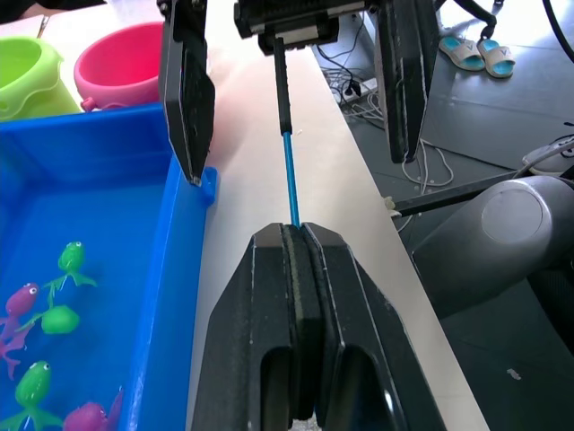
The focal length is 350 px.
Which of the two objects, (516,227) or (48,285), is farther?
(516,227)

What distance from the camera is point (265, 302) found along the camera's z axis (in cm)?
6.0

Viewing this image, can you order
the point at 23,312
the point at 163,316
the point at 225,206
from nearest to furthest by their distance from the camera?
the point at 163,316
the point at 23,312
the point at 225,206

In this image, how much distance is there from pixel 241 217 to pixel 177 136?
0.172 metres

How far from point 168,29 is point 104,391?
206 millimetres

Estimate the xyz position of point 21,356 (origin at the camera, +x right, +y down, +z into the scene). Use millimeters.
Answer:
(-170, 91, 226)

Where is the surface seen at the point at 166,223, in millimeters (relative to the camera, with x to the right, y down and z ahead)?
(-68, 5, 202)

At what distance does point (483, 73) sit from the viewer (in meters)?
1.462

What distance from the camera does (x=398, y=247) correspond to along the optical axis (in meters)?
0.282

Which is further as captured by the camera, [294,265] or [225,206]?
[225,206]

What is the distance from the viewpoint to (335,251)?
0.073 meters

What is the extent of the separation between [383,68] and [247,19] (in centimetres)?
6.1

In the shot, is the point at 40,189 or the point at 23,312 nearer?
the point at 23,312

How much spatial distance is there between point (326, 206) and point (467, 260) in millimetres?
179

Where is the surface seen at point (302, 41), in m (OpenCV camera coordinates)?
(0.007, -0.075, 0.152)

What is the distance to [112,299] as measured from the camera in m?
0.253

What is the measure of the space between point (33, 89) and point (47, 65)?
1.04 inches

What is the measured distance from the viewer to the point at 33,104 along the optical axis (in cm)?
30.4

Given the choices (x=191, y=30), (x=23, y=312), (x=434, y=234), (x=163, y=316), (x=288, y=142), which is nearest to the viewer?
(x=288, y=142)

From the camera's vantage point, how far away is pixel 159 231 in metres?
0.200

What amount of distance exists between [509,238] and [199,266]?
28.9 cm

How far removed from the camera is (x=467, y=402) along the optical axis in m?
0.210

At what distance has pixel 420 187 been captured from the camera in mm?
1155
